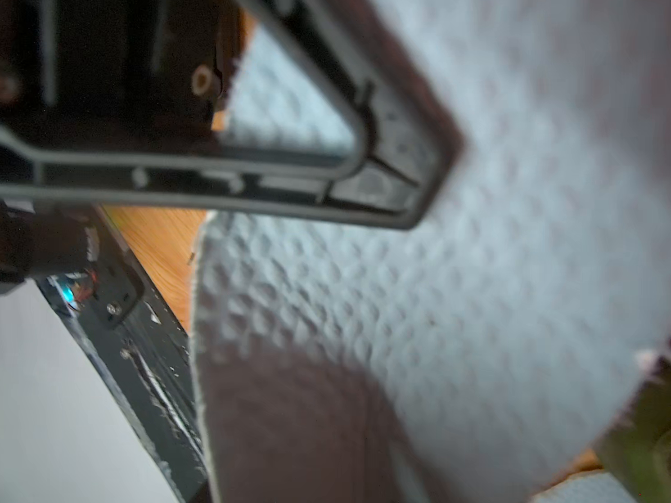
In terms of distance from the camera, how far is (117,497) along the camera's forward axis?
1.270ft

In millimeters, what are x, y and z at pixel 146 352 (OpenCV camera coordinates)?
(-212, 106, 362)

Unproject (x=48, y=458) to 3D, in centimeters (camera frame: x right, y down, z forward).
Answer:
(-37.4, 25.3, 43.2)

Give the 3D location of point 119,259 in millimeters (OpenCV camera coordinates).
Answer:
(-248, 8, 368)

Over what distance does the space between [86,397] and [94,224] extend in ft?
0.656

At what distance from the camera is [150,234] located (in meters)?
0.352

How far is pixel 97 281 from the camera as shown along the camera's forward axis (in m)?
0.377

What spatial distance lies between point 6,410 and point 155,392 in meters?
0.287

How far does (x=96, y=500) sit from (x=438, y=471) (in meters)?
0.520

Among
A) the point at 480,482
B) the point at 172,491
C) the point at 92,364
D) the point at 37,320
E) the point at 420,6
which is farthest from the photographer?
the point at 37,320

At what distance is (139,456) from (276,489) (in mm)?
409

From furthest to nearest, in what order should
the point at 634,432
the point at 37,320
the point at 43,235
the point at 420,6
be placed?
1. the point at 37,320
2. the point at 43,235
3. the point at 634,432
4. the point at 420,6

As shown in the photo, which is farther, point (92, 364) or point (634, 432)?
point (92, 364)

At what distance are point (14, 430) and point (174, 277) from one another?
0.360 metres

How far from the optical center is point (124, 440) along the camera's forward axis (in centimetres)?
37.8

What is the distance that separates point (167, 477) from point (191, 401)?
88mm

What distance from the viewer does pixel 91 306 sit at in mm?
386

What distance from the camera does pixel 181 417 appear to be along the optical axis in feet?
1.140

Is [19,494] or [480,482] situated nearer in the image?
[480,482]

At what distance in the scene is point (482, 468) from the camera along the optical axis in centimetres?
5.8

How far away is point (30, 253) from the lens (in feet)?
1.036

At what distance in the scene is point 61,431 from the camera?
42.0 cm
